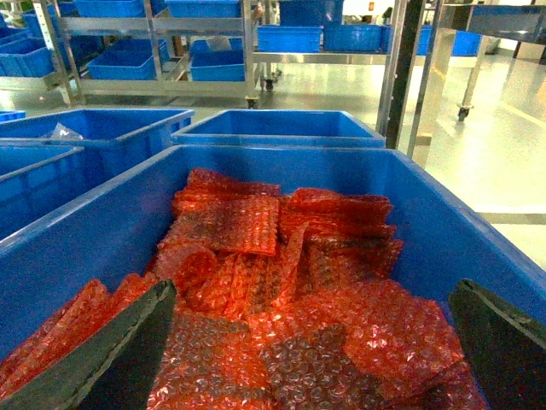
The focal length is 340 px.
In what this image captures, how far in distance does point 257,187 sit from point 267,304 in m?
0.225

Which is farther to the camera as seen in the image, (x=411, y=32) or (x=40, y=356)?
(x=411, y=32)

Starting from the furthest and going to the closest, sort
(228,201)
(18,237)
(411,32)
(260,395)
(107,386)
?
(411,32) > (228,201) > (18,237) > (260,395) > (107,386)

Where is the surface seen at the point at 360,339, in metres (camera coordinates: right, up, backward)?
(0.058, -0.091, -0.241)

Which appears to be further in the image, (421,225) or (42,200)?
(42,200)

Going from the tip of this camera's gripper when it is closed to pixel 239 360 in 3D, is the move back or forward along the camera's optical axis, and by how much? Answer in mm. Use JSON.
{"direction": "forward", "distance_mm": 137}

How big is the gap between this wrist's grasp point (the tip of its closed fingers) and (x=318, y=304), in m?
0.188

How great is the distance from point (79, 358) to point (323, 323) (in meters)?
0.216

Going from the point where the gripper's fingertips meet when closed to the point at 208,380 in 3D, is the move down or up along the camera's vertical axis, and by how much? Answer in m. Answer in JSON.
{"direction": "down", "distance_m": 0.084}

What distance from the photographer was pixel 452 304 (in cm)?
10.1

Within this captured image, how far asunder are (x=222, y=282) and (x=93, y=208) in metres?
0.134

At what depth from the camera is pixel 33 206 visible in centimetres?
43.4

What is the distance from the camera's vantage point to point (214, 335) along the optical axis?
0.255 meters

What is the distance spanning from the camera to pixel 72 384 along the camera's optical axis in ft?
0.200

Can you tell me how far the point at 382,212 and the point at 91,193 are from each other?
1.112ft

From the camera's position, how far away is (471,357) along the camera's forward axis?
0.091 meters

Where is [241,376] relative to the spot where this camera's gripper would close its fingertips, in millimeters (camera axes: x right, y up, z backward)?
(-34, -85, -122)

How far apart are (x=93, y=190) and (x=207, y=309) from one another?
0.524 ft

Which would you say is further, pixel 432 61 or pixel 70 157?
pixel 432 61

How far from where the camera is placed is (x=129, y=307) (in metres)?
0.083

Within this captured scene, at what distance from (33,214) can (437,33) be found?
773mm

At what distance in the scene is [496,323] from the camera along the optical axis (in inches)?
3.23

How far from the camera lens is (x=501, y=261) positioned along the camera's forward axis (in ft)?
0.726

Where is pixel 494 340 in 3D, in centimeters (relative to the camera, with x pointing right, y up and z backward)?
(5.2, -3.1, -8.2)

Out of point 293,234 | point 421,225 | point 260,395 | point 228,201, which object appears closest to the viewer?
point 260,395

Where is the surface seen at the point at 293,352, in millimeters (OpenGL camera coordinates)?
(11, -100, -241)

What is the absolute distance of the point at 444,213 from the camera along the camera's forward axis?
316 mm
